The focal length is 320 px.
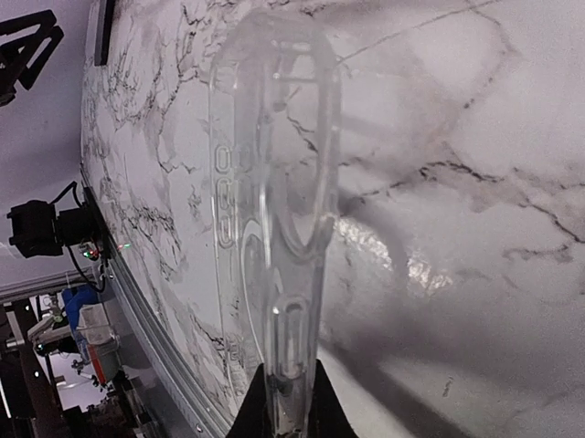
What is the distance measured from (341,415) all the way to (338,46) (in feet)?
0.32

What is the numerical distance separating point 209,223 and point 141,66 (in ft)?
0.49

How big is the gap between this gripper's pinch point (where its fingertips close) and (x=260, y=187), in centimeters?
6.6

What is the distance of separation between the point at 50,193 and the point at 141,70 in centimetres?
59.2

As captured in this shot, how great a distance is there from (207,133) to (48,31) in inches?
8.57

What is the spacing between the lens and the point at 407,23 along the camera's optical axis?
6.3 centimetres

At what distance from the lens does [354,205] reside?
8.6 cm

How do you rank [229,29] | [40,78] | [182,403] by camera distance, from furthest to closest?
[40,78], [182,403], [229,29]

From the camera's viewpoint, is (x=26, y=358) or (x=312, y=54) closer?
(x=312, y=54)

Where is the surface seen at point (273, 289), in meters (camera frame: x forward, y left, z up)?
(0.117, 0.004, -0.027)

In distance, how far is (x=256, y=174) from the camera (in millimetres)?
114

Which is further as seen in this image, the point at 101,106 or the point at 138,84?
the point at 101,106

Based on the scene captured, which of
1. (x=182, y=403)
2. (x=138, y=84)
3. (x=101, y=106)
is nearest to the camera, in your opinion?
(x=138, y=84)

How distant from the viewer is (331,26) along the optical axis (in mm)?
79

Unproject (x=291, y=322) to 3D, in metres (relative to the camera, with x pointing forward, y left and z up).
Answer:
(0.111, -0.002, -0.039)

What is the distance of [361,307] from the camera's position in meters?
0.09

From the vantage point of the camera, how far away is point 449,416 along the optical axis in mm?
69

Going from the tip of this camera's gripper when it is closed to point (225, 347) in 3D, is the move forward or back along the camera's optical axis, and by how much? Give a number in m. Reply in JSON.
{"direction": "forward", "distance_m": 0.070}

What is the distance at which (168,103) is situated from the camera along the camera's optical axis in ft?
0.56

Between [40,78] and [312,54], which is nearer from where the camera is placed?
[312,54]

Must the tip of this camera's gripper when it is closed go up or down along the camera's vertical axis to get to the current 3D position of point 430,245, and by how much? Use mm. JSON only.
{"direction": "up", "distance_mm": 45}

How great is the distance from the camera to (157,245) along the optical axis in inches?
8.70

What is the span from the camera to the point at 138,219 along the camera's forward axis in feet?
0.83

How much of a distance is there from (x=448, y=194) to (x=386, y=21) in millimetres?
46

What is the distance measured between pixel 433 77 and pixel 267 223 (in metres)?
0.07

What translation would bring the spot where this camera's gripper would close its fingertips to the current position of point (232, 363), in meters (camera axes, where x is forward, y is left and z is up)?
(0.068, 0.030, -0.030)

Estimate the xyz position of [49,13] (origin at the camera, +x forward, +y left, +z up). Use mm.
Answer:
(181, 206, 179)
